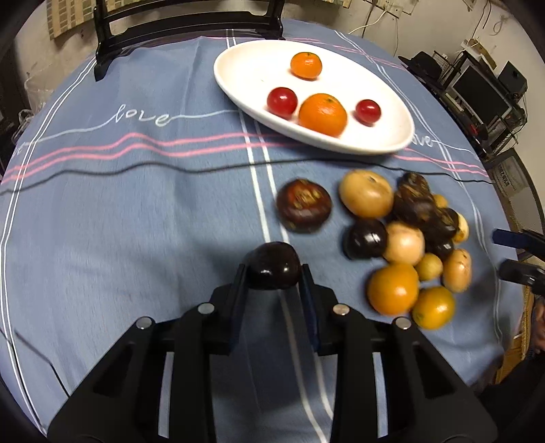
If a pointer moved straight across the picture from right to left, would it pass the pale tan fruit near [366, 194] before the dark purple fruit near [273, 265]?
yes
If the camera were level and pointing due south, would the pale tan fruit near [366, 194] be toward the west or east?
west
